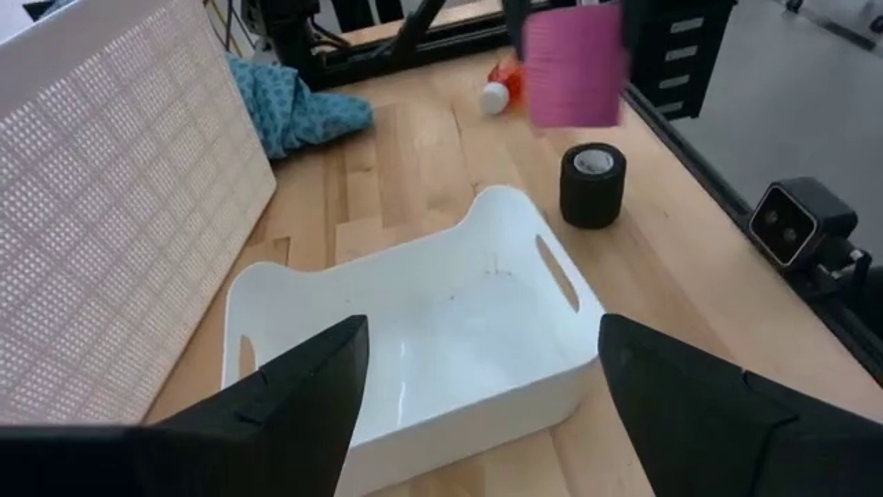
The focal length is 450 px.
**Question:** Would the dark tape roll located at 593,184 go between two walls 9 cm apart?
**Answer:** yes

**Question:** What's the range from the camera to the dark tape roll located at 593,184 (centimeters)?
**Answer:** That's 33 cm.

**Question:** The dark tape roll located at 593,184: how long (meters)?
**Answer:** It measures roughly 0.07 m.

